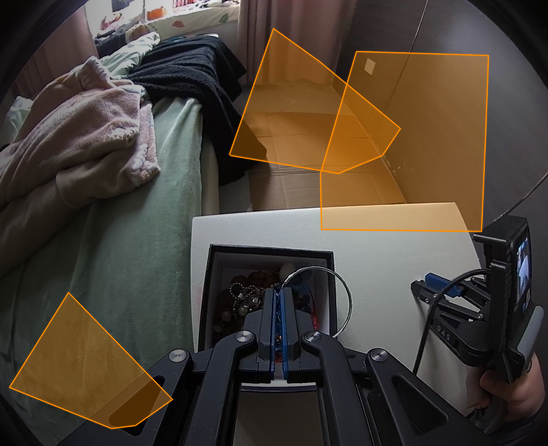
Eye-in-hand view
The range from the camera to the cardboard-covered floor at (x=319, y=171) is 89cm.
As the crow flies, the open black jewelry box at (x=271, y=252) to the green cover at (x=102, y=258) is 23cm.
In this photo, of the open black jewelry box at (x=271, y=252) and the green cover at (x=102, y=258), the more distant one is the green cover.
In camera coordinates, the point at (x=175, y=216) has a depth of 26cm.
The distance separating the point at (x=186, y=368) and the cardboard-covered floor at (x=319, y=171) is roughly 91cm.
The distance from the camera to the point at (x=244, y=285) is 19cm.
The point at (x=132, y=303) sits 19cm from the camera.
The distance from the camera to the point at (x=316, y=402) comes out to 15cm.
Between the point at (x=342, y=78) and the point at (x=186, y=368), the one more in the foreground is the point at (x=186, y=368).
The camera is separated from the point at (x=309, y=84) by 133cm.
